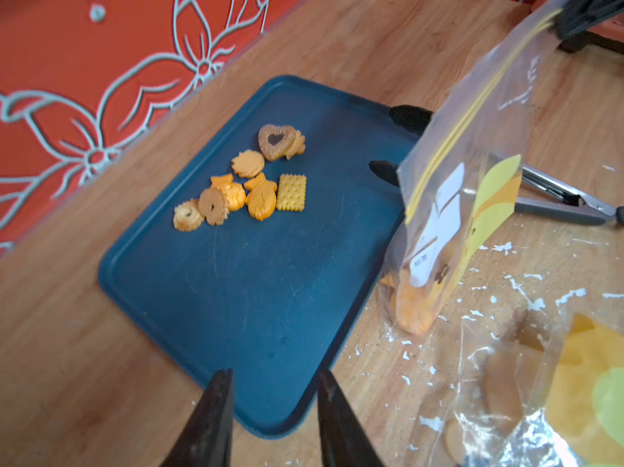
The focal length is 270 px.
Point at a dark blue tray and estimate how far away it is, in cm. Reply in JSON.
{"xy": [246, 295], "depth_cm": 27.5}
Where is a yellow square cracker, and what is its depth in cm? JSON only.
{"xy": [291, 195], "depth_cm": 31.5}
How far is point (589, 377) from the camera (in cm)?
18.6
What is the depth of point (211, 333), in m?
0.263
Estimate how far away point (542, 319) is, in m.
0.240
